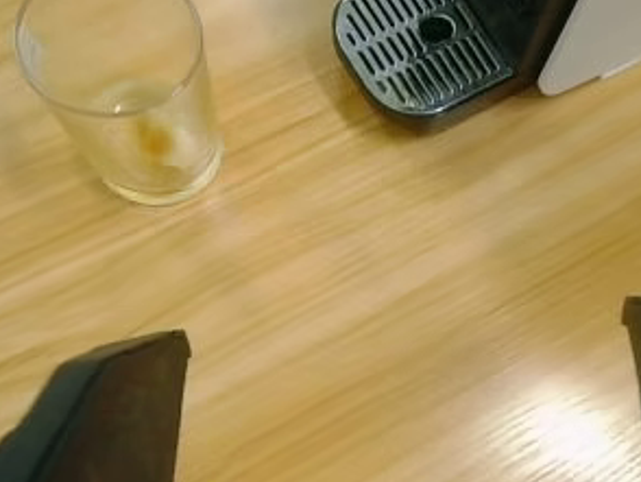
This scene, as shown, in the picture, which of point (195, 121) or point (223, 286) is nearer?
point (195, 121)

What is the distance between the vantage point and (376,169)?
364 mm

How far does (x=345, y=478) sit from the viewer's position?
29.9 cm

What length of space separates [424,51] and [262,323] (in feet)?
0.55

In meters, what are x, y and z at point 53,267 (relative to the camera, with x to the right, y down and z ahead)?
(-0.130, 0.015, 0.339)

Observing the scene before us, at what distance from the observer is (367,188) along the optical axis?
14.14 inches

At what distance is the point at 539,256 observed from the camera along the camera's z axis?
346 millimetres

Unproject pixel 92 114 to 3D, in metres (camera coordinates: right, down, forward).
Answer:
(-0.087, -0.046, 0.278)

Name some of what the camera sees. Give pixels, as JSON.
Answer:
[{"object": "glass", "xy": [121, 79]}]

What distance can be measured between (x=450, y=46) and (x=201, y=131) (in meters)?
0.14

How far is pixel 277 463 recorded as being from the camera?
0.990ft

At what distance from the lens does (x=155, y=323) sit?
32.8cm

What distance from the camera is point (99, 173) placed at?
1.111 feet

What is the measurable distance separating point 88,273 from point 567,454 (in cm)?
25.7

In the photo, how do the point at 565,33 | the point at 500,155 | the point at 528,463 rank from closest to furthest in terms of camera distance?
the point at 528,463 → the point at 565,33 → the point at 500,155

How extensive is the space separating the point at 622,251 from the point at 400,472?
174 mm

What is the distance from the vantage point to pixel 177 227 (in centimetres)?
34.8

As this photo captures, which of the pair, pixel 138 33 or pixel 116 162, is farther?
pixel 138 33
